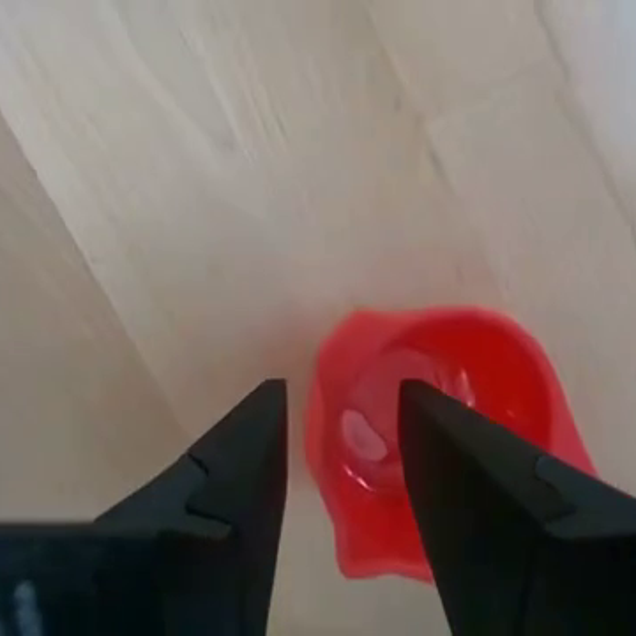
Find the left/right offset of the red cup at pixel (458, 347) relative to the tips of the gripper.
Right by 0.031 m
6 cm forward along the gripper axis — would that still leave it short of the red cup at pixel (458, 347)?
No
